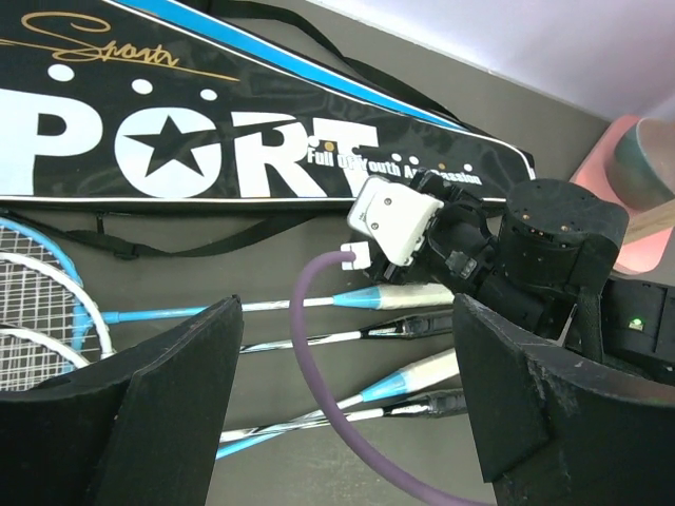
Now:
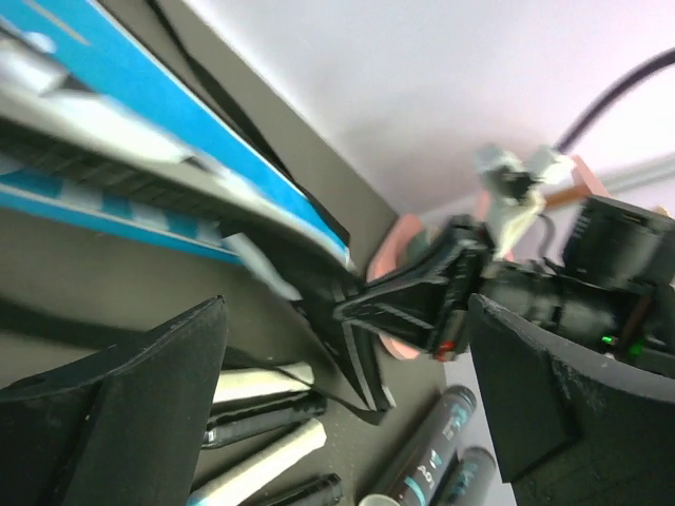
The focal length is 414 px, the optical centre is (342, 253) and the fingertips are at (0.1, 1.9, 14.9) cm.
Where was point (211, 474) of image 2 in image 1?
[409, 360]
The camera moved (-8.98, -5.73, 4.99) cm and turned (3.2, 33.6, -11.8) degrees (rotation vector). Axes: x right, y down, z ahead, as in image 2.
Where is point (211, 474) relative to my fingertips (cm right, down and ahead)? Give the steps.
Match in image 1: (409, 360)
Lens distortion: small
Without the rotation = (409, 360) rotated by (-3.2, -33.6, 11.8) degrees = (124, 383)
Parallax in y = 383 - 474 = -91 px
Pixels from centre = 383 - 253 = 130 px
Depth = (focal length · move down - pixels from centre · move ahead) / parallax = (414 · (-5.73) - 130 · 4.99) / (-91) = (-2372.22 - 648.7) / (-91) = -3020.92 / (-91) = 33.2 cm
Right of the camera ≈ -10.7 cm
Down from the camera ≈ 18.0 cm
From the fingertips = (right, down, depth) - fingertips = (-10.7, 18.0, 33.2) - (0.1, 1.9, 14.9) = (-10.8, 16.1, 18.3) cm
If I closed now, would that point be between the fingertips? no
